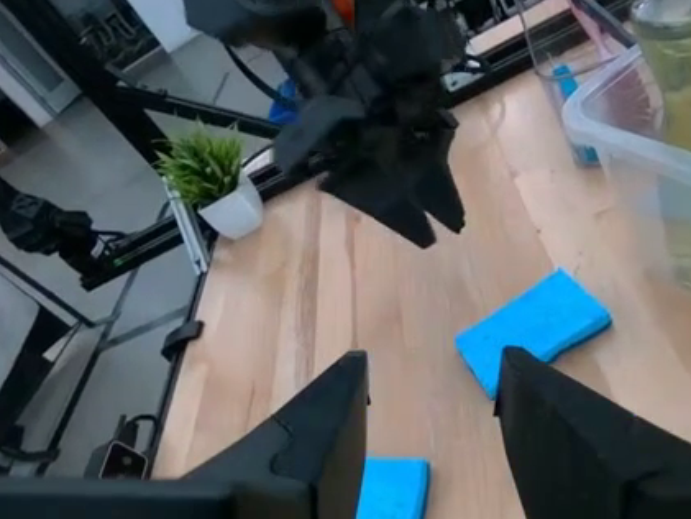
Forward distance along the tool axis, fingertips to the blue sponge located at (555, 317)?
26.1 centimetres
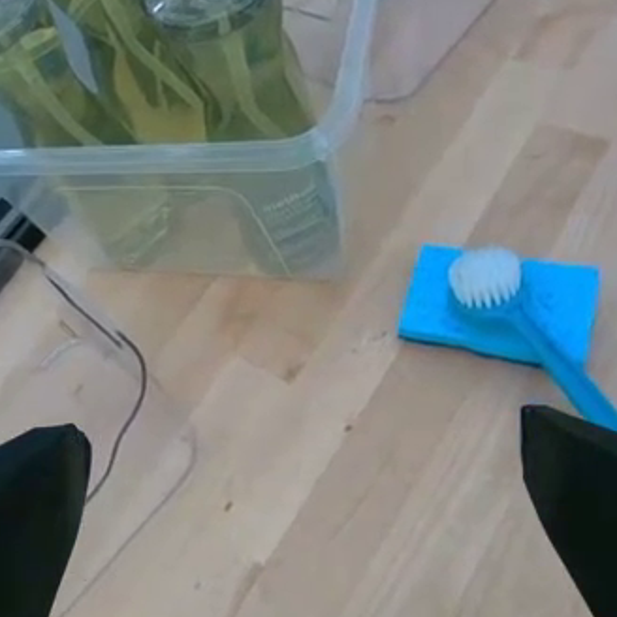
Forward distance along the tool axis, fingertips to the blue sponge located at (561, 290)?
23.7 centimetres
